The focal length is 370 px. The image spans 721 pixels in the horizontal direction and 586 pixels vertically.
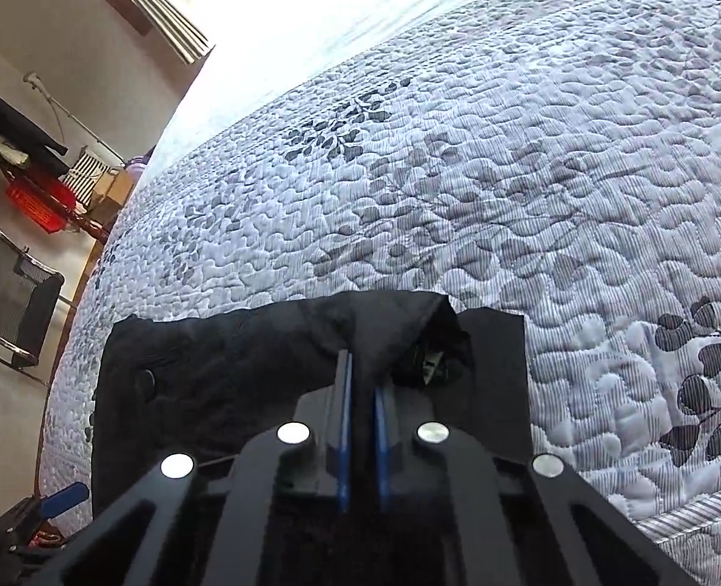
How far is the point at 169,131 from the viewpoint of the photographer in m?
0.922

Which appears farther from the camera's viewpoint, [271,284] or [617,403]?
[271,284]

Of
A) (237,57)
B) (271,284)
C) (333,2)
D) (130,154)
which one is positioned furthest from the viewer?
(130,154)

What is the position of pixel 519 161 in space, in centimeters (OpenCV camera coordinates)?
(11.6, -9.5, 24.1)

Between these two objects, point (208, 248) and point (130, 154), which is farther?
point (130, 154)

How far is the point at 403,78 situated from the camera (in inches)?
15.51

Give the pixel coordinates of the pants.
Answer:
[392, 322]

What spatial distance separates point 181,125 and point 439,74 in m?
0.801

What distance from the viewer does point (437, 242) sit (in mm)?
251

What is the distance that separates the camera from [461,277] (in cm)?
23.0

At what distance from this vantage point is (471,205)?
0.248 m

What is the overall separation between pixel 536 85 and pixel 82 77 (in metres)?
2.631

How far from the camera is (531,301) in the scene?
0.642ft

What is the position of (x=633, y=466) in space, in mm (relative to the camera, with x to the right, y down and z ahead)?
(133, 88, 132)

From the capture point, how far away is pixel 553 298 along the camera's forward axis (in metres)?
0.190

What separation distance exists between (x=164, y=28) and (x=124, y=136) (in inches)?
39.65

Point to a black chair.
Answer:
(3, 292)

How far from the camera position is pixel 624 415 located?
0.143 meters

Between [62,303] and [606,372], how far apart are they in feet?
8.158
